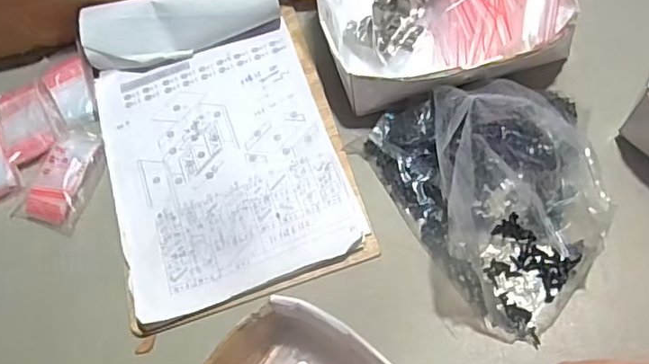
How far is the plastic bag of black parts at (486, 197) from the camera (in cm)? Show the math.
Edge pixels: (386, 111), (538, 346)
Real size ≈ 23.9 cm
Size in pixels = √((538 − 386)² + (346 − 111)²) = 280 px
Focal length ≈ 570 px
Depth = focal length × real size / size in pixels = 570 × 23.9 / 280 = 48.7 cm
